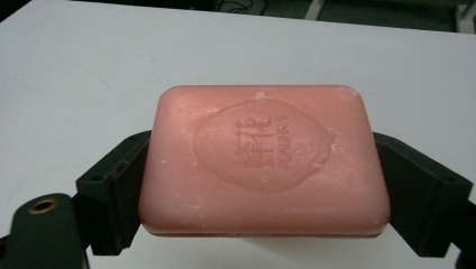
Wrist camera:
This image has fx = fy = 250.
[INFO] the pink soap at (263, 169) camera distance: 73 mm
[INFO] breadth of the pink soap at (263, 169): 48 mm
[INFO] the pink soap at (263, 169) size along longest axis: 72 mm
